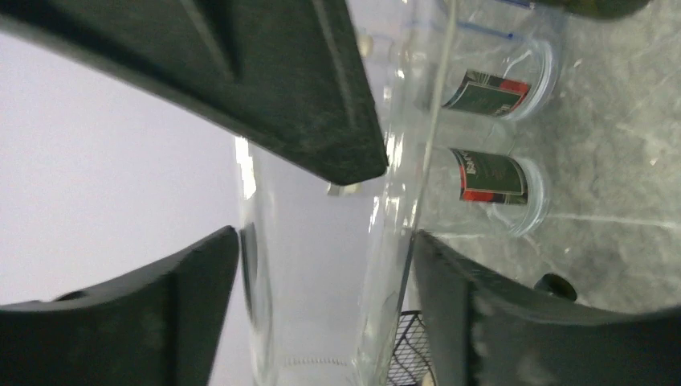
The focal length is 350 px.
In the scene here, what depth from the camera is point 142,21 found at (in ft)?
0.20

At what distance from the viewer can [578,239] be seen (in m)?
0.33

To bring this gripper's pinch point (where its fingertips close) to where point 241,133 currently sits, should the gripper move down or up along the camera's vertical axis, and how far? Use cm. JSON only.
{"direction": "up", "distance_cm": 3.1}

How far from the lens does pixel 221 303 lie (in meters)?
0.12

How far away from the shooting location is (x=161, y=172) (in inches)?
24.88

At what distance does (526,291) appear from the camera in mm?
85

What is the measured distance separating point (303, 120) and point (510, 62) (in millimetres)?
358

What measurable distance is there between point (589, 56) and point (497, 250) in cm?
23.3

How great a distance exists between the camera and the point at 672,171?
261mm

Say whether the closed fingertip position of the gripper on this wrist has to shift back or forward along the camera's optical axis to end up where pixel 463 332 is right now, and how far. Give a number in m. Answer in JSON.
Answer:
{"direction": "back", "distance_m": 0.059}

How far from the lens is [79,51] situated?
0.06 m

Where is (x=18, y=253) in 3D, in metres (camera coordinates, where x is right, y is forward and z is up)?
(-0.500, 0.534, -0.091)

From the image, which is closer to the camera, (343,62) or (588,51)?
(343,62)

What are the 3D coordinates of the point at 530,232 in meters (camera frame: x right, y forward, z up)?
(0.213, 0.384, -0.042)

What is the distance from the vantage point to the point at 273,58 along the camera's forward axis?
0.07 meters

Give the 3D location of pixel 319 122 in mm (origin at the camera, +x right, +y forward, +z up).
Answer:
(-4, 72, 15)

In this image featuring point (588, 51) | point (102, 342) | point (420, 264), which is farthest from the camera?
point (588, 51)

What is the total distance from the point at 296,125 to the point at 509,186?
32.9cm

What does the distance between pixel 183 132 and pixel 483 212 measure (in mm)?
568

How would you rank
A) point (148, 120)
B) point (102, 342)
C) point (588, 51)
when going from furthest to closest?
point (148, 120), point (588, 51), point (102, 342)

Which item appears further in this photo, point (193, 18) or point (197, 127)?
point (197, 127)

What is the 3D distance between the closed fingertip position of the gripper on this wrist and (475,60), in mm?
285

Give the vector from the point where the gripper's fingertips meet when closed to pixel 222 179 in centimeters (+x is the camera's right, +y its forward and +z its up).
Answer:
(-21.5, 50.7, 4.7)

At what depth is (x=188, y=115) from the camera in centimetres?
68.3

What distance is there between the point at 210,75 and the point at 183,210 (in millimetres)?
609

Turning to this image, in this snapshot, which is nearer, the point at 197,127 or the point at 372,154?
the point at 372,154

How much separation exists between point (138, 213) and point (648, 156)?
68.2 cm
